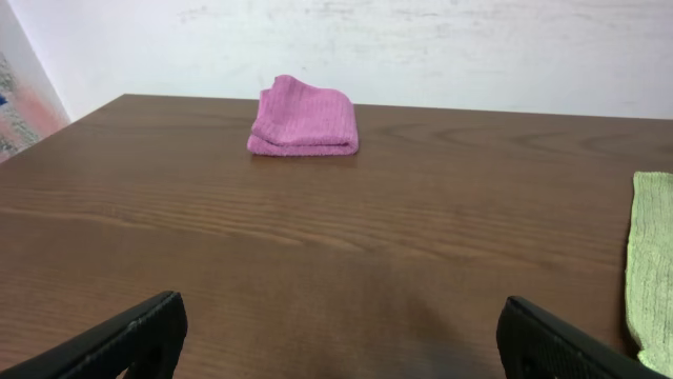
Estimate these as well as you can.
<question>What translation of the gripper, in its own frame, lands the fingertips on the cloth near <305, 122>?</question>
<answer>Left: 1.9in, down: 2.2in and forward: 16.1in</answer>
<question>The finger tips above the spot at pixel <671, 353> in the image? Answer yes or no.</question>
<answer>Yes</answer>
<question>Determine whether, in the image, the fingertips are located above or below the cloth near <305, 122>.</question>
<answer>Below</answer>
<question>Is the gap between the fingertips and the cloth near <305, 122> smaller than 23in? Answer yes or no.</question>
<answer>Yes</answer>
